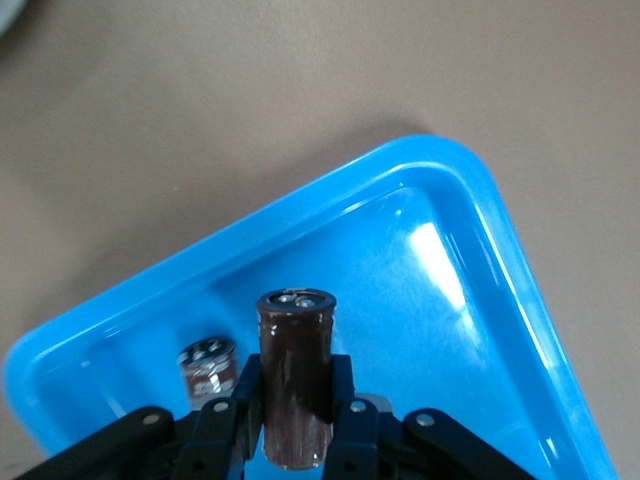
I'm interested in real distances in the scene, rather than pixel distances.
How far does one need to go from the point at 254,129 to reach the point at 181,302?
101mm

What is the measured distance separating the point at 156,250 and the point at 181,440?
12.5cm

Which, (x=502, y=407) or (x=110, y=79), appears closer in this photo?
(x=110, y=79)

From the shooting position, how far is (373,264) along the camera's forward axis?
20.6 centimetres

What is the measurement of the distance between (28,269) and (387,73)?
0.22m

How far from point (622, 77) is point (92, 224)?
27.9 centimetres

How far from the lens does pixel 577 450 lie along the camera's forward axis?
198 mm

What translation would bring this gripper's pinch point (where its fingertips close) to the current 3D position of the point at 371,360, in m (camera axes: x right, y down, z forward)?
(0.038, 0.004, 0.055)

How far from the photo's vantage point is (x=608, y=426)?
0.756ft

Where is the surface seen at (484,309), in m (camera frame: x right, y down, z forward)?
(0.087, 0.035, 0.209)

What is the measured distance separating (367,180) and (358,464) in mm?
114

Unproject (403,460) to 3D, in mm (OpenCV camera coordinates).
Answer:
(22, 60, 106)

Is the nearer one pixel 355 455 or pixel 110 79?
pixel 355 455

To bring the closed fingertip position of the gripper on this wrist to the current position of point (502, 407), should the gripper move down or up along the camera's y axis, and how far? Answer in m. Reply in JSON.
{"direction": "down", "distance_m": 0.034}

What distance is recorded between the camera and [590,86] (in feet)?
0.61

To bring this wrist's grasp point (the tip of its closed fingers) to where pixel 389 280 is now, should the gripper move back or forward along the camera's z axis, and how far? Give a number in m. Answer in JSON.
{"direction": "forward", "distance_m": 0.044}

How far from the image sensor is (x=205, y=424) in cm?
10.8

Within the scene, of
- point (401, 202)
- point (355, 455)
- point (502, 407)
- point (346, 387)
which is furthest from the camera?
point (502, 407)

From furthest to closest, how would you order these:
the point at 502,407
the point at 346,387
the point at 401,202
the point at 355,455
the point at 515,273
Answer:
the point at 502,407
the point at 401,202
the point at 515,273
the point at 346,387
the point at 355,455

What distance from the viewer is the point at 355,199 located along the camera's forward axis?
0.18m

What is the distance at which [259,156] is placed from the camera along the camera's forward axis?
19.8 cm

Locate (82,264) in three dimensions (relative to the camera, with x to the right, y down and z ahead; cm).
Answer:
(-13.3, 1.1, 21.3)

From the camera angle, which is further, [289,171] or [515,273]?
[289,171]

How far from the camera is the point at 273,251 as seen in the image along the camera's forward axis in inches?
8.07

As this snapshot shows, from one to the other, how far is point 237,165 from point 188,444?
0.455 ft

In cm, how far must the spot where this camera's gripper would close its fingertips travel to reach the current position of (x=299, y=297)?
4.5

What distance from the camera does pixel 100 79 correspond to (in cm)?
19.0
